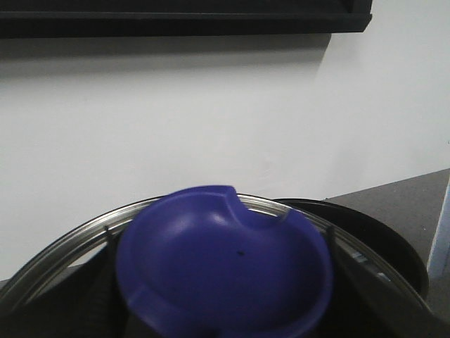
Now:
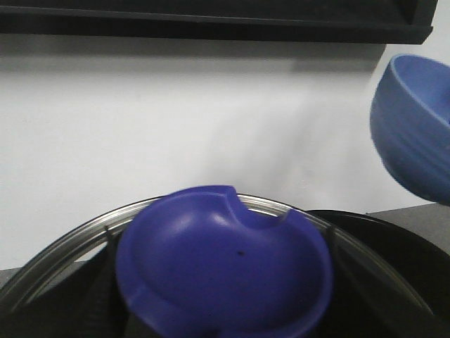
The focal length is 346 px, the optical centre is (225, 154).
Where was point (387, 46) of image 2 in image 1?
[332, 35]
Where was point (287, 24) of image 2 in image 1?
[232, 17]
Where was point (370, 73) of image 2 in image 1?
[319, 62]
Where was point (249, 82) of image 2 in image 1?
[201, 77]
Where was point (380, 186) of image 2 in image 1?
[336, 171]
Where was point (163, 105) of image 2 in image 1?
[114, 106]
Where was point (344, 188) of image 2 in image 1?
[304, 176]
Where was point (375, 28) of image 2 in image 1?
[317, 18]
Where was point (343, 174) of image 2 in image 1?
[301, 163]
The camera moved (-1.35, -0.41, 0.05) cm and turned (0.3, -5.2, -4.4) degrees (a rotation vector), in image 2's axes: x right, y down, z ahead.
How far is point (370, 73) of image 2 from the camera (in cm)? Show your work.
In image 1: (319, 62)
Lens distortion: small
Without the rotation = (319, 62) rotated by (-0.3, 5.2, 4.4) degrees = (361, 70)
Parallax in x = 361 − 370 = -9 px, too small to triangulate
Depth ≈ 51.6 cm
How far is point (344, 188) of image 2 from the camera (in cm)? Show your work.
In image 1: (304, 176)
Lens distortion: small
Without the rotation = (304, 176) rotated by (-0.3, 5.2, 4.4) degrees = (336, 186)
Parallax in x = 336 − 344 = -8 px, too small to triangulate
Depth ≈ 58.2 cm
